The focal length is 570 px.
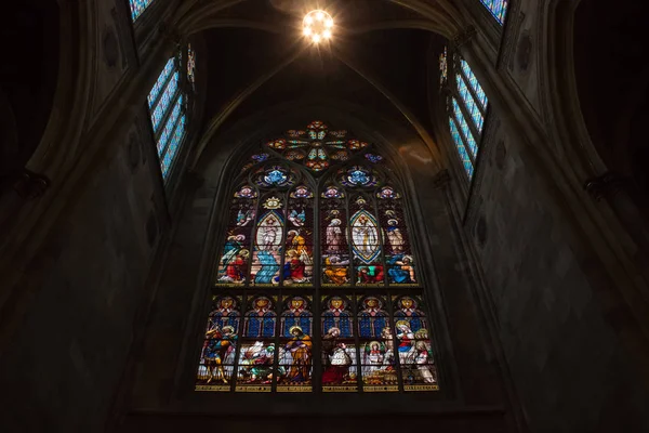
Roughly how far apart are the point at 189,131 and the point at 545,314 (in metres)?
8.73

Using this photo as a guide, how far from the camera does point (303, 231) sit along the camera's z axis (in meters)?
11.4

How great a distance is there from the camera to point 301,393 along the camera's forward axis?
8234mm

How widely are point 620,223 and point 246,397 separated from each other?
5.37m

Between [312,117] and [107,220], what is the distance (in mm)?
8404

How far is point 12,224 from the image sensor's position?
18.0 ft

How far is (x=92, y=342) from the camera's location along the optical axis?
7.12 meters

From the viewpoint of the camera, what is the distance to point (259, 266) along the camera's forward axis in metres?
10.5

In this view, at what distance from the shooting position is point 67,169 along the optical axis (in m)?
6.53

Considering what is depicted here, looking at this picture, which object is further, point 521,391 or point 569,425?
point 521,391

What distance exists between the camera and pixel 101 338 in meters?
7.41

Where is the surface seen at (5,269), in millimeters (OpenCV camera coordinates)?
(-2873, 473, 5184)

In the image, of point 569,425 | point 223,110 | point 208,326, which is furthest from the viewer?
point 223,110

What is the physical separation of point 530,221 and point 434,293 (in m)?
2.72

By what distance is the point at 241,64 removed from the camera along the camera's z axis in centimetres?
1465

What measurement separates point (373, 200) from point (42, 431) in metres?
7.98

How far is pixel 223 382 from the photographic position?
27.9ft

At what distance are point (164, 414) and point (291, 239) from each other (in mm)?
4371

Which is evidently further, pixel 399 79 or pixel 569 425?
pixel 399 79

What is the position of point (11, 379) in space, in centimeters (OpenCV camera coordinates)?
(-283, 147, 519)

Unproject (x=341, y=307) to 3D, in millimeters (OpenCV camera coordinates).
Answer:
(281, 1535, 9648)

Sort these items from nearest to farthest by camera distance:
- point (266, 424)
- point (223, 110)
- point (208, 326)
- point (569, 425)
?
point (569, 425)
point (266, 424)
point (208, 326)
point (223, 110)
